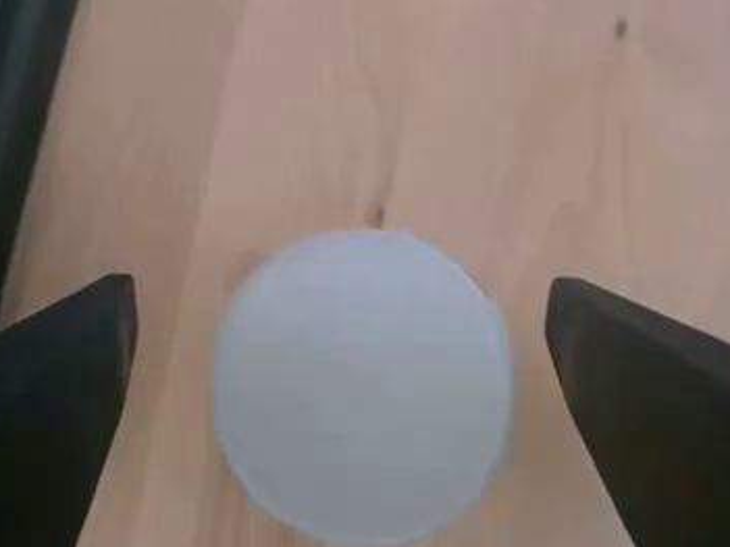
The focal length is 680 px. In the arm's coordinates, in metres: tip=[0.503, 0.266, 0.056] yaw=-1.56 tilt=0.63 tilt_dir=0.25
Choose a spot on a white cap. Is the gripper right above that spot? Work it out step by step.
White cap: pixel (367, 383)
Where the gripper would land: (344, 316)
Error right in the picture ≈ 0.003 m
Error up in the picture ≈ -0.011 m
Picture right, in the arm's axes = (cos(yaw), sin(yaw)) = (cos(-1.56), sin(-1.56)) = (0.011, -1.000)
Picture up, in the arm's axes = (-sin(yaw), cos(yaw)) = (1.000, 0.011)
Move = error right * picture right + error up * picture up = 0.003 * (0.011, -1.000) + (-0.011) * (1.000, 0.011) = (-0.011, -0.003) m
New position = tip + move = (0.503, 0.266) + (-0.011, -0.003) = (0.492, 0.263) m
Length of the move = sqrt((-0.011)^2 + (-0.003)^2) = 0.011 m
Lined up (within 0.02 m)? 0.011 < 0.02, so yes
